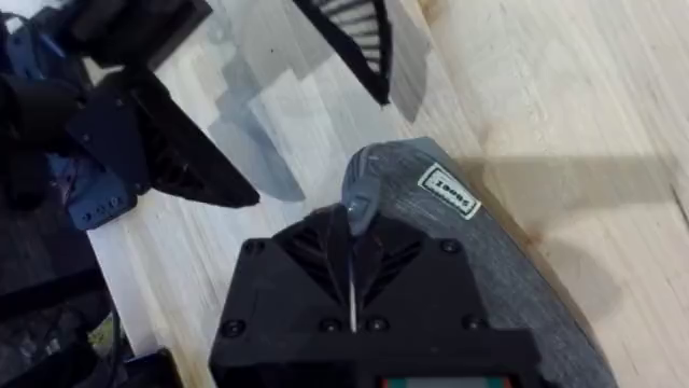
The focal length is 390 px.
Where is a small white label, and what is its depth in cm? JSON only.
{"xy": [449, 193], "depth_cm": 21.5}
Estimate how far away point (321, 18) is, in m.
0.183
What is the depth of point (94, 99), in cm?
20.1
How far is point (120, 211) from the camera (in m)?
0.352
